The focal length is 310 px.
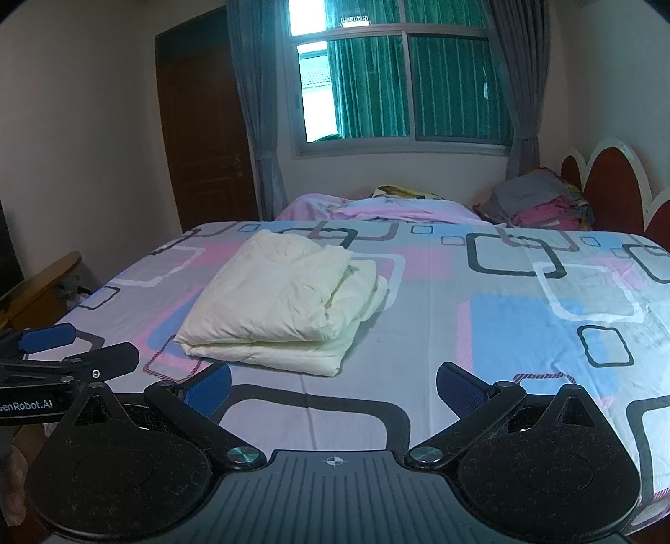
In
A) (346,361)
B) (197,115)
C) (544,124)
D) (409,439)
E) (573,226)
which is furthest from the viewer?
(197,115)

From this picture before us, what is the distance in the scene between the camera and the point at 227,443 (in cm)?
6.0

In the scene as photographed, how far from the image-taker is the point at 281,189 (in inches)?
86.63

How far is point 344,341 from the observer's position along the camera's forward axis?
383 mm

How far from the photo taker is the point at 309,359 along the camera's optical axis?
14.25 inches

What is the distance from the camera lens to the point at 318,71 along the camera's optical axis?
191.5 centimetres

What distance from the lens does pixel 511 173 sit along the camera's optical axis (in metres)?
1.911

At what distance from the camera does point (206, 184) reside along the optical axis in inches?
92.64

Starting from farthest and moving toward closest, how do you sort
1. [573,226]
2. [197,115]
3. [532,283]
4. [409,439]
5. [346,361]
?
1. [197,115]
2. [573,226]
3. [532,283]
4. [346,361]
5. [409,439]

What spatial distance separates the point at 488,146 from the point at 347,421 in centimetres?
226.1

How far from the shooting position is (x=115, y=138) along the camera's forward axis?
1.722m

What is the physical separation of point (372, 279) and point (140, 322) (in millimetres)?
436

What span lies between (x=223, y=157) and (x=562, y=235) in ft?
7.717

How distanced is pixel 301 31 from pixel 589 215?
92.27 inches

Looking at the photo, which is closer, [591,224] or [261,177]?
[591,224]

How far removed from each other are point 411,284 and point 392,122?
1.943 metres

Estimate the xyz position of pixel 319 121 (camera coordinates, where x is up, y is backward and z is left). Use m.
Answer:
(1.269, -2.114, 0.143)

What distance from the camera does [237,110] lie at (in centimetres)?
200.5

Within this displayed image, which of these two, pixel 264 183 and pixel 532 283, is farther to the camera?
pixel 264 183

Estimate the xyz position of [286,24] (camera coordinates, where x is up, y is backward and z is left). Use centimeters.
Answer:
(197.9, -168.1, 38.9)

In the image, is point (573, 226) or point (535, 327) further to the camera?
point (573, 226)

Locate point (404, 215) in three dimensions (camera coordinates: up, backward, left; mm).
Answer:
(243, -987, -217)

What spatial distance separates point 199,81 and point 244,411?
2.623m
